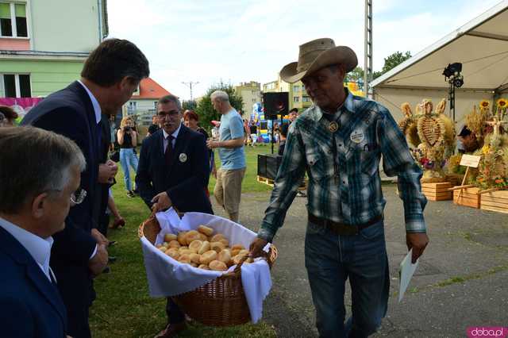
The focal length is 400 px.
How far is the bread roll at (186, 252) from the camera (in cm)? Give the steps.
Endpoints: (179, 252), (195, 251)
Actual span: about 10.2 cm
Span in pixels = sqrt((195 - 179)^2 + (252 - 251)^2) = 16 px
Depth = focal length * actual span / span in pixels = 400 * 10.2 / 16 = 255.0 cm
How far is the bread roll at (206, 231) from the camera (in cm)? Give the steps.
Endpoints: (198, 227), (213, 233)
Actual span: about 12.3 cm
Span in pixels = sqrt((213 - 198)^2 + (233 - 227)^2) = 16 px
Depth = focal length * actual span / span in pixels = 400 * 12.3 / 16 = 307.5 cm
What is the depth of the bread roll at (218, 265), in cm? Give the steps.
Endpoints: (208, 264), (227, 267)
Actual span: about 11.1 cm
Span in pixels = sqrt((227 - 208)^2 + (267 - 264)^2) = 19 px
Depth = focal length * actual span / span in pixels = 400 * 11.1 / 19 = 233.7 cm
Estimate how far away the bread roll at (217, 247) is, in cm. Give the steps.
Endpoints: (210, 247), (225, 247)
Actual span: about 10.4 cm
Span in pixels = 225 - 210 = 15 px
Depth = focal length * actual span / span in pixels = 400 * 10.4 / 15 = 277.3 cm
